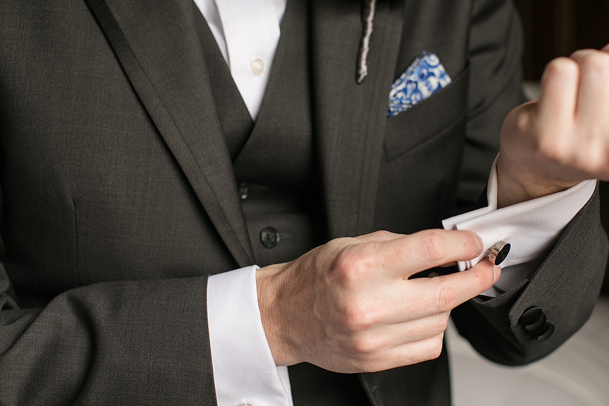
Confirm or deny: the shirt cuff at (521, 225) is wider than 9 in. No
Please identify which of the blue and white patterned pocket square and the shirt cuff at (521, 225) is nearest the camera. The shirt cuff
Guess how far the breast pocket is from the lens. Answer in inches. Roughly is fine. 21 in
